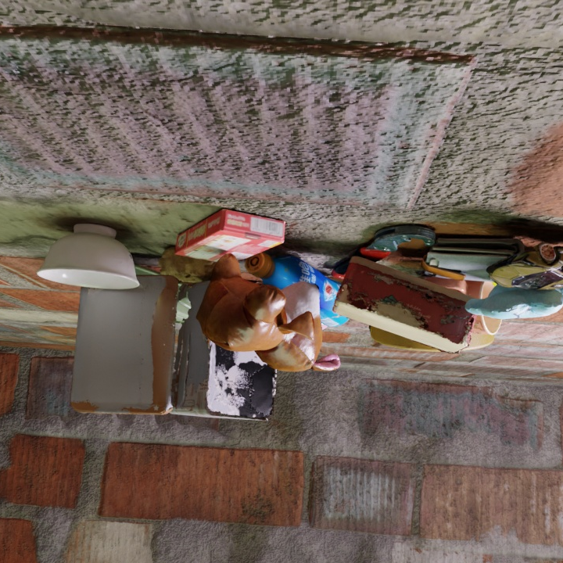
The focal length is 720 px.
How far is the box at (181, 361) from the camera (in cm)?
92.7
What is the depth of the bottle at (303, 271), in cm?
96.0
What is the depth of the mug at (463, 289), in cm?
96.1
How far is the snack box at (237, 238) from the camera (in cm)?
81.8
